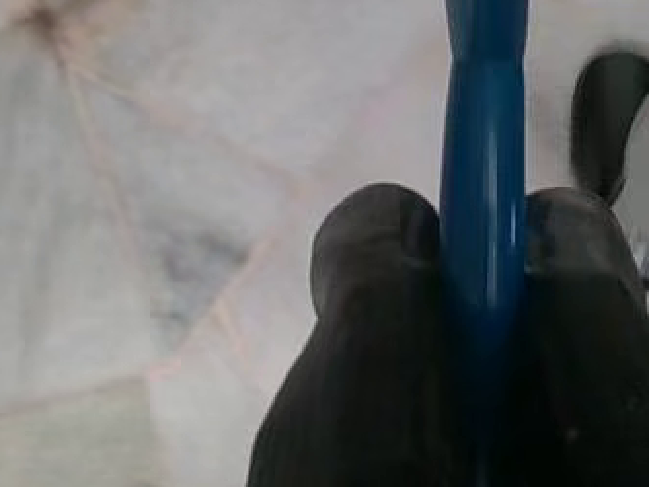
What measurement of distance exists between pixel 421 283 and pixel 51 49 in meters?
0.663

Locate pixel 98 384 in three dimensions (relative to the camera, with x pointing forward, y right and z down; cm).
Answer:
(68.7, -18.9, 11.8)

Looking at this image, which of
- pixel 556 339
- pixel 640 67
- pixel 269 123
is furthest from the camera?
pixel 269 123

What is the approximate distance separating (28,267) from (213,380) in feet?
0.604

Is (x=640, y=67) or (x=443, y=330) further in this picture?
(x=640, y=67)

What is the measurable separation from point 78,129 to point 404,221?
0.623 metres

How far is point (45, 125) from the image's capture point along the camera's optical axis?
2.207 ft

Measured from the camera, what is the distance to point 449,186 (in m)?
0.080

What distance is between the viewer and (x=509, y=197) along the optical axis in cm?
7.8

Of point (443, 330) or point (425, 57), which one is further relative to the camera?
point (425, 57)

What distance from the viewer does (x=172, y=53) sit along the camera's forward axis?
64.8 cm

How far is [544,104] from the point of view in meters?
0.602

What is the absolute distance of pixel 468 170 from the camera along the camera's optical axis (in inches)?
3.11

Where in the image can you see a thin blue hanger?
[486,61]

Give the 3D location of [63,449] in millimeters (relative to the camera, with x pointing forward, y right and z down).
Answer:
(697, -219, 173)

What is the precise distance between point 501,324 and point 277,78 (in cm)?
57.4

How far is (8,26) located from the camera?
670mm

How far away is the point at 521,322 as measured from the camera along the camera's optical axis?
75mm
